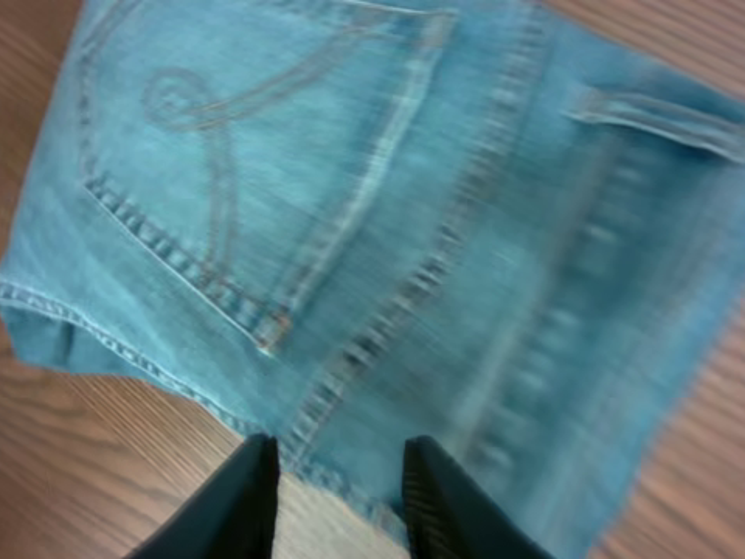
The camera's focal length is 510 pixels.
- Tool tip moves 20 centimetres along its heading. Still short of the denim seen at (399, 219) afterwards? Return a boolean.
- false
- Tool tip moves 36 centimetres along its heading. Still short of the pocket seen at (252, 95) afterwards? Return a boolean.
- false
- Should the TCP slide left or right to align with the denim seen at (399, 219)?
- right
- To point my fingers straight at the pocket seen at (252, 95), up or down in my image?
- up
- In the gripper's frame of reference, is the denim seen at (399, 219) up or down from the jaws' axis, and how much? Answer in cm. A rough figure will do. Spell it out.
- up by one centimetre
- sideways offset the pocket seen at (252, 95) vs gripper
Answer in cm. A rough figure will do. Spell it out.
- left by four centimetres
